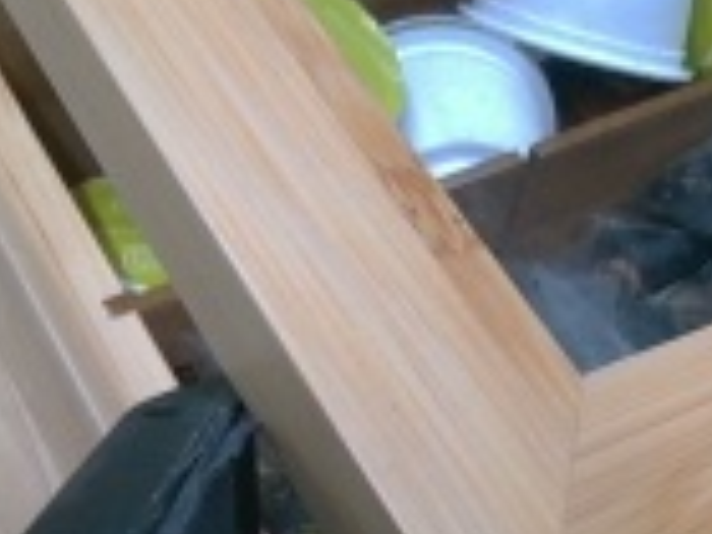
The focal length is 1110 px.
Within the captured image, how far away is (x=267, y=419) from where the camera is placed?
0.325ft

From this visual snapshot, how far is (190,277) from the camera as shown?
108 mm

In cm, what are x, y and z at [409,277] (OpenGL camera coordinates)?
(0.5, -0.1, -10.5)

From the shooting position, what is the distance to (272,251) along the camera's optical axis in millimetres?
101

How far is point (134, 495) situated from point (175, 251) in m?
0.04

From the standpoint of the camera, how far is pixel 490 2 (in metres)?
0.23

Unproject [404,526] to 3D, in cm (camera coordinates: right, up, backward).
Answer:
(0.4, -2.1, -8.7)

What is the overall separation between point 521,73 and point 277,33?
0.306 ft

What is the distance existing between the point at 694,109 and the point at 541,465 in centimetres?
11.9

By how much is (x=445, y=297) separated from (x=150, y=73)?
0.04m

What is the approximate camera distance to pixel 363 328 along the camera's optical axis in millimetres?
98

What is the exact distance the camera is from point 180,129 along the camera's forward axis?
0.11m

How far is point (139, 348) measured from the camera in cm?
14.4

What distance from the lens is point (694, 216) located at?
0.648 ft

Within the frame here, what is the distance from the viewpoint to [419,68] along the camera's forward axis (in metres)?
0.21

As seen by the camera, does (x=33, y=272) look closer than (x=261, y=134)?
No

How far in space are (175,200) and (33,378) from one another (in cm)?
12.8

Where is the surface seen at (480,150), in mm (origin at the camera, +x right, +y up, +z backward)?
(23, 21, -200)
